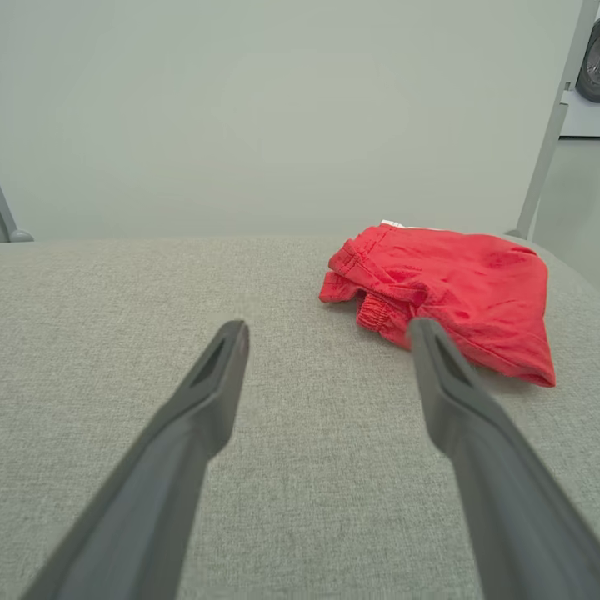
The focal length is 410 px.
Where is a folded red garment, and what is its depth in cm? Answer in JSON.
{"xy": [464, 287], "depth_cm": 28.6}
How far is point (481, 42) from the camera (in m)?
0.587
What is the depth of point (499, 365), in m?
0.246
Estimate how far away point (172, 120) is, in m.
0.620
